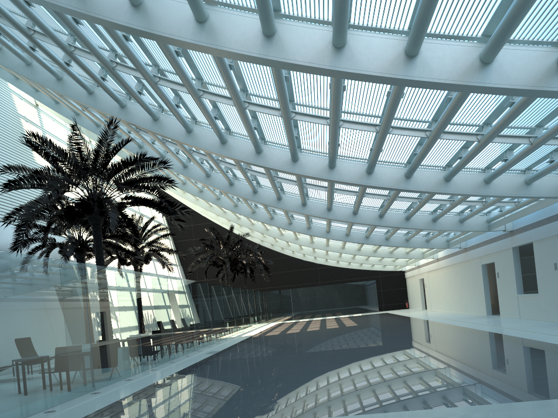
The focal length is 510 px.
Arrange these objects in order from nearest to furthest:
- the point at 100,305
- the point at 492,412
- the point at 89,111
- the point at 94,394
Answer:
1. the point at 492,412
2. the point at 94,394
3. the point at 100,305
4. the point at 89,111

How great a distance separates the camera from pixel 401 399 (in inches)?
255

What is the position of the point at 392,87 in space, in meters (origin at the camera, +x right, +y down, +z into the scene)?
(1.84, -1.94, 8.77)

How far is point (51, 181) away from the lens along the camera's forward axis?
13471 millimetres

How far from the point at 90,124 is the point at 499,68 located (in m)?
17.1

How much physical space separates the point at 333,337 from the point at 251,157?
337 inches

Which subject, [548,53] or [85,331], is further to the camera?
[85,331]

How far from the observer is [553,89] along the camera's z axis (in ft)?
22.6

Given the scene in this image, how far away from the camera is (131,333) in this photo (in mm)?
12379

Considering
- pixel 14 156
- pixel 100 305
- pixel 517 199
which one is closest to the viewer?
pixel 100 305

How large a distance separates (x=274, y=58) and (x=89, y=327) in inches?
258

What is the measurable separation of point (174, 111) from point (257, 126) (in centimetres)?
196

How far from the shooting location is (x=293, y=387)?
824 centimetres

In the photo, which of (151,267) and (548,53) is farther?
(151,267)

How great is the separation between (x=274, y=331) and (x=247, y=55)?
2273cm

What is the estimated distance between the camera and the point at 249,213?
84.4 ft

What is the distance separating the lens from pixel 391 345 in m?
13.8

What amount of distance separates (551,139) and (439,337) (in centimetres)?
685

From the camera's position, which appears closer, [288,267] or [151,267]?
[151,267]

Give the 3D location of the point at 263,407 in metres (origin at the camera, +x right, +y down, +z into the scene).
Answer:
(-0.22, 2.77, 6.85)

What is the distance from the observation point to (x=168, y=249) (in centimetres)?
2607

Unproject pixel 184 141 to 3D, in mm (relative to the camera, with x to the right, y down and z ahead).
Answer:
(-2457, -1717, 13755)

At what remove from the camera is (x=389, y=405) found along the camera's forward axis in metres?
6.15
